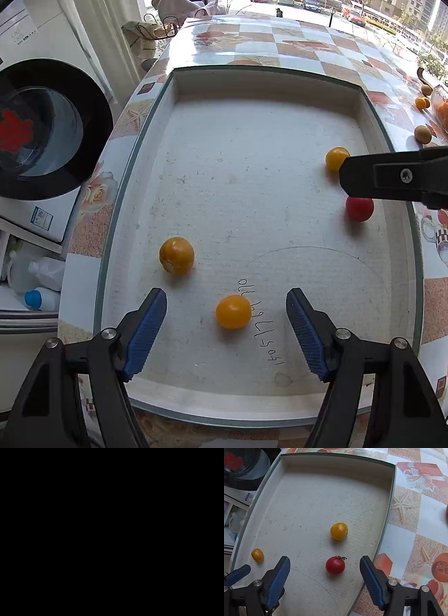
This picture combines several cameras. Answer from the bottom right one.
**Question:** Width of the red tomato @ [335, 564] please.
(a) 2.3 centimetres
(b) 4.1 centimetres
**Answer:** a

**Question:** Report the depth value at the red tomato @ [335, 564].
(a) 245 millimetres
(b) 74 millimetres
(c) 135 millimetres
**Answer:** c

